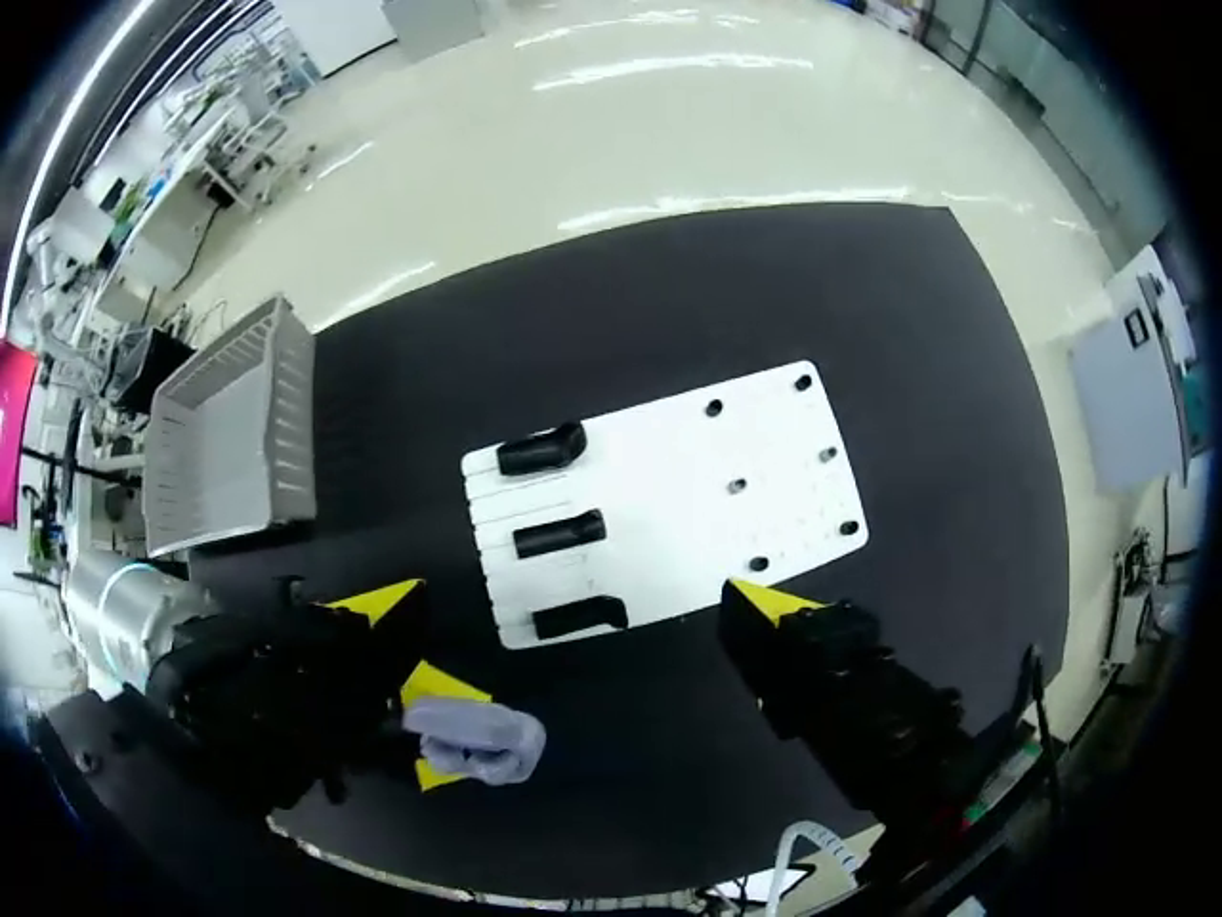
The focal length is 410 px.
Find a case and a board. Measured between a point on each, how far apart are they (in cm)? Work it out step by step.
Case: at (476, 744), depth ≈ 10.8 cm
Board: at (667, 478), depth ≈ 29.0 cm
Offset in the image plane ≈ 12.5 cm
Depth offset = 29.0 − 10.8 = 18.2 cm
Total distance = √(offset in the image plane² + depth offset²) = √(12.5² + 18.2²) = 22.1 cm
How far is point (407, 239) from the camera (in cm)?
139.4
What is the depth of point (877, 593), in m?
0.25
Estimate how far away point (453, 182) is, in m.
1.45
